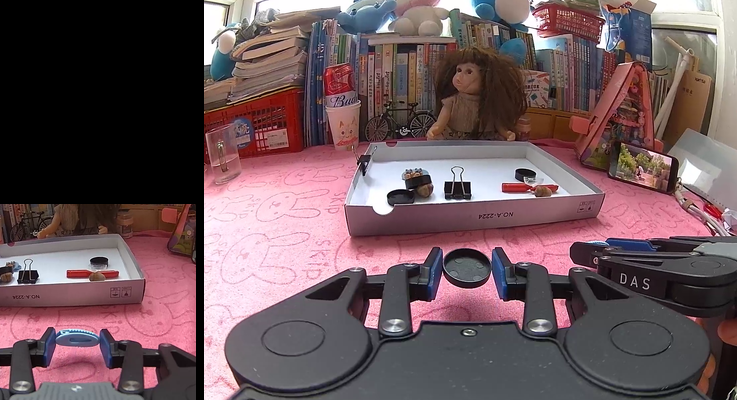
Depth estimate for the spot at pixel [117, 226], please. Measure in inches.
Answer: 18.9 in
Depth estimate for the light blue oval clip at pixel [77, 340], please. Measure in inches.
Answer: 5.4 in
Depth estimate for the spot at pixel [9, 290], please. Measure in inches.
Answer: 8.8 in
Depth estimate for the spot at pixel [55, 307], please. Measure in inches.
Answer: 9.6 in
Depth estimate for the spot at pixel [115, 255], please. Measure in inches.
Answer: 15.2 in
Depth estimate for the spot at pixel [19, 322], please. Measure in inches.
Answer: 8.5 in
